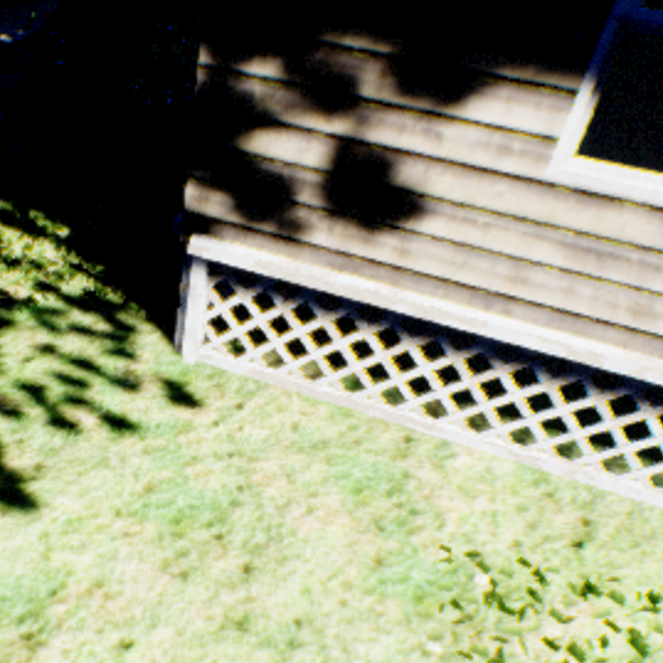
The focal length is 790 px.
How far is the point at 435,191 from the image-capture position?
5.03 metres

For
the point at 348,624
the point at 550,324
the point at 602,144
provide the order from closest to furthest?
1. the point at 348,624
2. the point at 550,324
3. the point at 602,144

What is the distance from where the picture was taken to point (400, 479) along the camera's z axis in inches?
216

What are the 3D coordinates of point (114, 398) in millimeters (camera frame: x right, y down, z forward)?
(-1575, 481, 5554)

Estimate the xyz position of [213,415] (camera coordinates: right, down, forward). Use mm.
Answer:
(-859, 610, 5627)

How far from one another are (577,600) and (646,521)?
1.00 m

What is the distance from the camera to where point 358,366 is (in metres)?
5.84

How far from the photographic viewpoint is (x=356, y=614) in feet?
14.6

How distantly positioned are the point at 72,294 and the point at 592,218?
13.0 feet

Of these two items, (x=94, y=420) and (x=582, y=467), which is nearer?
(x=94, y=420)

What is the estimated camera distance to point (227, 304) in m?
5.84

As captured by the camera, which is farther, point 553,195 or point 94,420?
point 94,420

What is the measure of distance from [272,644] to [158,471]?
1440 mm

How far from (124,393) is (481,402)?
2.51m

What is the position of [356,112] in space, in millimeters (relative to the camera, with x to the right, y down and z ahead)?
(93, -1235, 4911)

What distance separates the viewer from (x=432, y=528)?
16.9 feet

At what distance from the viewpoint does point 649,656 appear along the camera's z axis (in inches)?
185

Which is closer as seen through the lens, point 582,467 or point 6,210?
point 582,467

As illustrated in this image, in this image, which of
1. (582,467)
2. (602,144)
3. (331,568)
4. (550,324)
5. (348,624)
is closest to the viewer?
(348,624)

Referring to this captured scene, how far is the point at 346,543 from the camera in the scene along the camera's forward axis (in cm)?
488

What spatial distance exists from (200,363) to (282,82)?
219cm

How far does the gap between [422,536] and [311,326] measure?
1.65 m

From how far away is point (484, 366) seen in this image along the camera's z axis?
6867 mm
